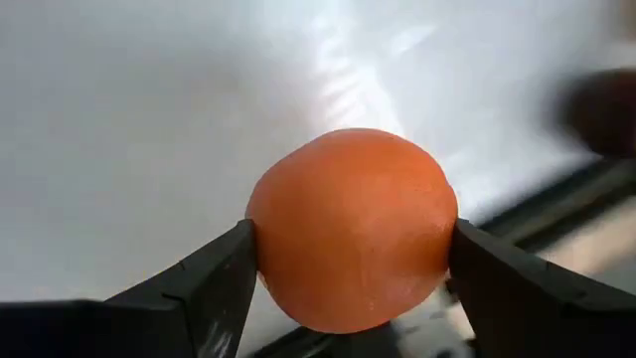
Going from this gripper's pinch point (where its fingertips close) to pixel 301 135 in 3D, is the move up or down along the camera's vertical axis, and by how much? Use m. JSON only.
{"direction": "up", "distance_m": 0.050}

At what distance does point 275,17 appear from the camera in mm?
185

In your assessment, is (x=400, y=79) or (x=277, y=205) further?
(x=400, y=79)

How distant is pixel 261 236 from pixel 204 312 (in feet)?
0.10

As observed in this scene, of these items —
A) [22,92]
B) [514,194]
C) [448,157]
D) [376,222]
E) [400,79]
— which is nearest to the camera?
[376,222]

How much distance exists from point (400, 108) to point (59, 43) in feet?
0.67

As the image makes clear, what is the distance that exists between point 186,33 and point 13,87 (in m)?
0.09

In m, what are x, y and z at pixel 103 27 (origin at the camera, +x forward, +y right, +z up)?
(0.165, -0.112, 0.079)

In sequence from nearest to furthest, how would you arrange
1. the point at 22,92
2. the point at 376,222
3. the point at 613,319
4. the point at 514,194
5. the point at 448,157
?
the point at 613,319, the point at 376,222, the point at 22,92, the point at 448,157, the point at 514,194

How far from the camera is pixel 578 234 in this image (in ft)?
1.13

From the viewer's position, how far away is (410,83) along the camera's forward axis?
0.728 ft

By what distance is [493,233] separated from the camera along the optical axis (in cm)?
30.6

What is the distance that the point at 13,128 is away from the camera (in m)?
0.18

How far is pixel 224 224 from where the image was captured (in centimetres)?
24.3

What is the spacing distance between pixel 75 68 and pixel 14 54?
2.5 cm

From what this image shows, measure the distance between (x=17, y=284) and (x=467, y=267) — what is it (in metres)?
0.29

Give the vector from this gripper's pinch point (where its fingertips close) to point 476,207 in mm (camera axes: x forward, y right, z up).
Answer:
(190, 135, -6)

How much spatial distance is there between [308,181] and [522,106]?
24.1cm

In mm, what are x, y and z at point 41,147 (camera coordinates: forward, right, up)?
(185, -162, 19)

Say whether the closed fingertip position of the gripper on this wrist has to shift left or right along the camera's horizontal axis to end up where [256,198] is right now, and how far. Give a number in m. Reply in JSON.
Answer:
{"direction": "left", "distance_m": 0.030}

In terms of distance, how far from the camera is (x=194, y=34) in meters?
0.18

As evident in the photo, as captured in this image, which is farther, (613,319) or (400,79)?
(400,79)

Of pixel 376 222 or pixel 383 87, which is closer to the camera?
pixel 376 222

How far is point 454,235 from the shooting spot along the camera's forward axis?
0.319ft

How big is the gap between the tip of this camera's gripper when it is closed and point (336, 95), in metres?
0.13

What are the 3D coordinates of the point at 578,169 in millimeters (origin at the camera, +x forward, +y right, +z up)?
(305, 247, 11)

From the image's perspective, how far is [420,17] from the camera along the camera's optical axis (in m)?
0.20
